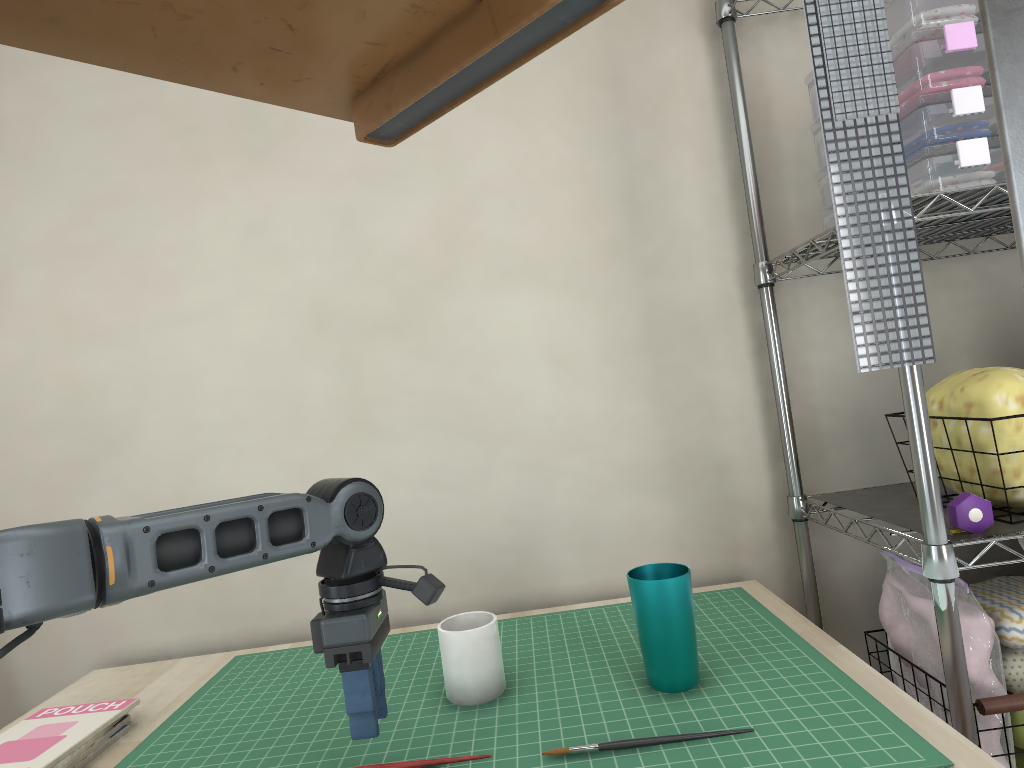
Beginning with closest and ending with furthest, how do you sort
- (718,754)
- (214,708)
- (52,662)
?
(718,754) < (214,708) < (52,662)

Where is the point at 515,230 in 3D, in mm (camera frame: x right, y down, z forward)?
(7, -290, 1280)

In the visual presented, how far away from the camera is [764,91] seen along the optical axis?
50.55 inches

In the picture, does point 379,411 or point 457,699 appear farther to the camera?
point 379,411

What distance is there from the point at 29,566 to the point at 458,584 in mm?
843

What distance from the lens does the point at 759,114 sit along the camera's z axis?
1.28 m

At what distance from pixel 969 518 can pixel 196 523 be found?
88.3 centimetres

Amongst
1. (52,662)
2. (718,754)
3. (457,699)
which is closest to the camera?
(718,754)

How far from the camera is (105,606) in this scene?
1.826 feet

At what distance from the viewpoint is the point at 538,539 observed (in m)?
1.27

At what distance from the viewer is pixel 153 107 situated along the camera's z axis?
1.29m

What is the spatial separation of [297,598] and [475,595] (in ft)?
1.09

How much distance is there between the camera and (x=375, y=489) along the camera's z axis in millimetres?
735

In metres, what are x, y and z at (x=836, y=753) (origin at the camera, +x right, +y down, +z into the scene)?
(0.313, 0.356, 0.653)

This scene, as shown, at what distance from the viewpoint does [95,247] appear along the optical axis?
128.3 cm

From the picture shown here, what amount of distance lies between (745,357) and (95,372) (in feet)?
4.02

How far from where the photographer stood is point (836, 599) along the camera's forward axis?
1.26m

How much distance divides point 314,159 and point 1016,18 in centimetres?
128.4

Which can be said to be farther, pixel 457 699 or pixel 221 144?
pixel 221 144

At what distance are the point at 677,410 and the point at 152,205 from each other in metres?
1.07

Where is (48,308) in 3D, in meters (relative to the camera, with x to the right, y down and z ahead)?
(-0.877, -0.143, 1.281)

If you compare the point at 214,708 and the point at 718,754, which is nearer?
the point at 718,754

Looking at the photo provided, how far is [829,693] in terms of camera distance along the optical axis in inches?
30.34
